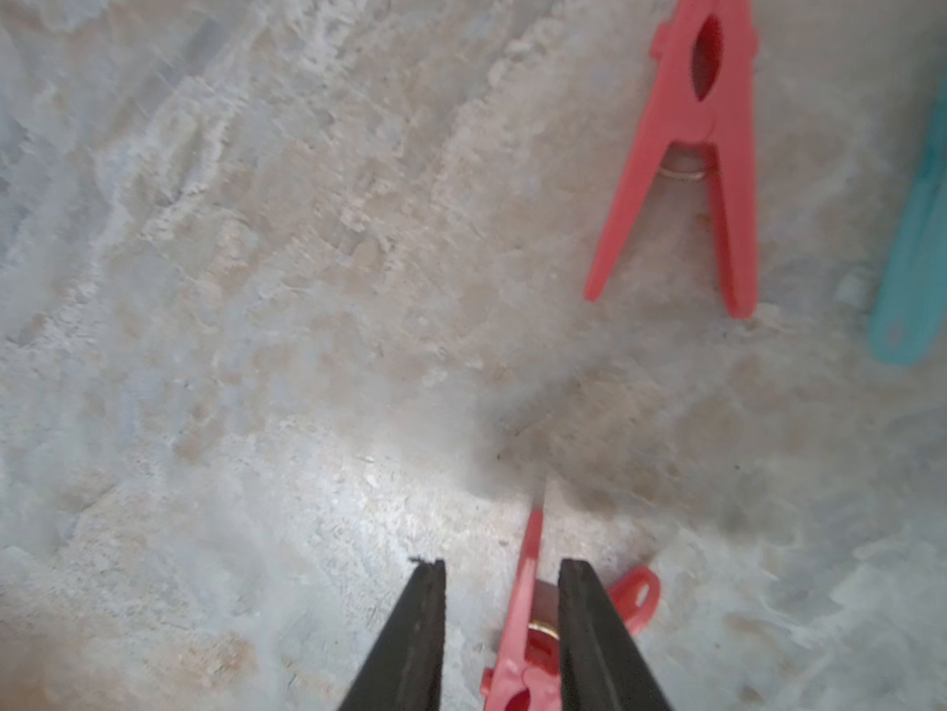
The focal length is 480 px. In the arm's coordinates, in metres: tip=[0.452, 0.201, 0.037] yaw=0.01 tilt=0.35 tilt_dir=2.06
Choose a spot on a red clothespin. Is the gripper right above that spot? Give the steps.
Red clothespin: at (522, 633)
Where the gripper would land: (513, 542)
Offset right in the picture ≈ 0.004 m
Offset up in the picture ≈ -0.017 m
Picture right, in the arm's axes = (cos(yaw), sin(yaw)) = (cos(0.01), sin(0.01)) = (1.000, 0.010)
Picture up, in the arm's axes = (-sin(yaw), cos(yaw)) = (-0.010, 1.000)
Move = offset right * picture right + offset up * picture up = 0.004 * (1.000, 0.010) + (-0.017) * (-0.010, 1.000) = (0.004, -0.017) m
Target = tip + move = (0.452, 0.201) + (0.004, -0.017) = (0.456, 0.184) m
Length of the move = sqrt(0.004^2 + (-0.017)^2) = 0.017 m
Lined up (within 0.02 m)? 0.017 < 0.02, so yes
